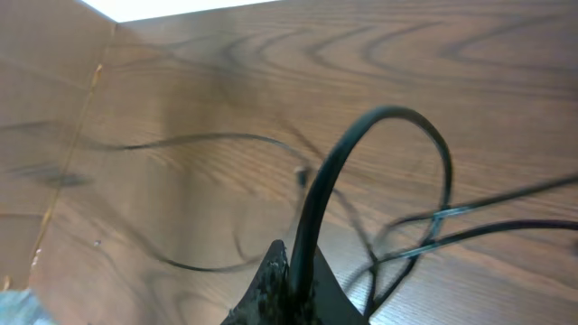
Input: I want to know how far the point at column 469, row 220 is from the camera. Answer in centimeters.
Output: The camera is 31 centimeters from the point at column 469, row 220.
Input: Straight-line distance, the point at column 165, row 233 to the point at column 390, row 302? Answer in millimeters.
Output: I'd say 419 millimeters.
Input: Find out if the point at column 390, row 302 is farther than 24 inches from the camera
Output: no
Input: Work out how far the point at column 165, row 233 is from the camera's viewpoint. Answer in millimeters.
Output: I'd estimate 561 millimeters.
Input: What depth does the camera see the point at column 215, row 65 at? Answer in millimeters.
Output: About 586 millimeters.
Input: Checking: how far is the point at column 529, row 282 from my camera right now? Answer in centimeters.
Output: Its depth is about 28 centimeters.
